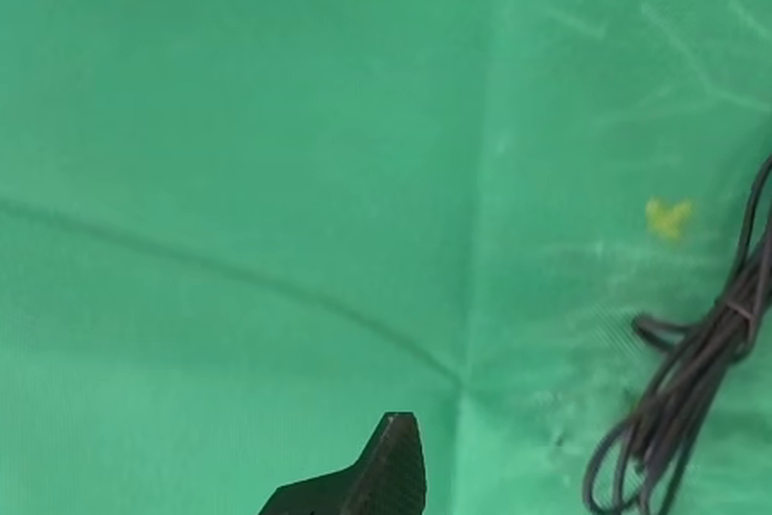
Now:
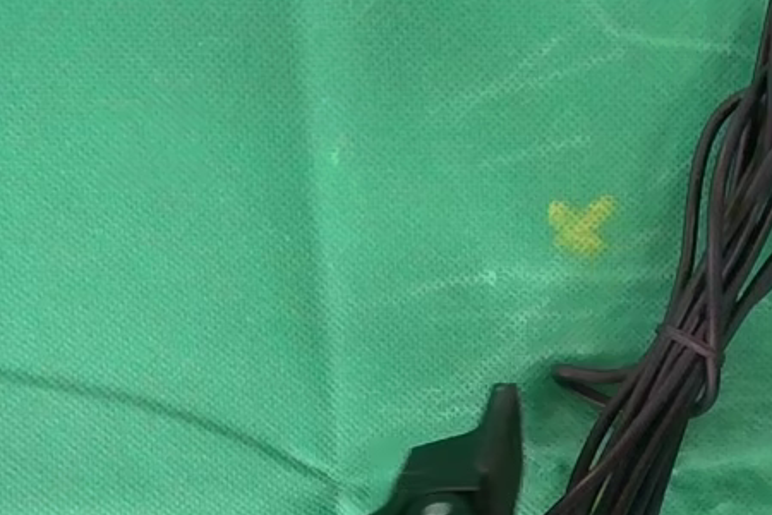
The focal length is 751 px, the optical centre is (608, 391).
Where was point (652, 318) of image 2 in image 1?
[707, 294]
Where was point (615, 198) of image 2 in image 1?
[692, 204]
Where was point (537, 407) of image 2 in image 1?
[613, 346]
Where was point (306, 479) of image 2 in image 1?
[441, 377]
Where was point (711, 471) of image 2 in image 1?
[732, 411]
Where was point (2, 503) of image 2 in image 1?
[212, 366]
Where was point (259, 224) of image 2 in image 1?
[439, 186]
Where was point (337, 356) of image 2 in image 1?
[478, 290]
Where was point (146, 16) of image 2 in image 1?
[386, 28]
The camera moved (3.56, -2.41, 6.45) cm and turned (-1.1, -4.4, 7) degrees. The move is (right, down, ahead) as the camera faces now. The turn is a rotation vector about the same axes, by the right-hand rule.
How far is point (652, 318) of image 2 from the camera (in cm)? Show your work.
Same point in image 1: (707, 294)
Lens distortion: small
Corrected for the turn = (707, 294) rotated by (1.1, 4.4, -7) degrees = (753, 263)
Parallax in x = 753 - 652 = 101 px
Pixels from centre = 753 - 608 = 145 px
Depth = (focal length × move right - pixels from centre × move ahead) / parallax = (751 × 3.56 - 145 × 6.45) / 101 = (2673.56 - 935.25) / 101 = 1738.31 / 101 = 17.2 cm
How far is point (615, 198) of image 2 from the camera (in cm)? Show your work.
Same point in image 1: (692, 204)
Lens distortion: small
Corrected for the turn = (692, 204) rotated by (1.1, 4.4, -7) degrees = (727, 174)
Parallax in x = 727 - 615 = 112 px
Pixels from centre = 727 - 608 = 119 px
Depth = (focal length × move right - pixels from centre × move ahead) / parallax = (751 × 3.56 - 119 × 6.45) / 112 = (2673.56 - 767.55) / 112 = 1906.01 / 112 = 17.0 cm
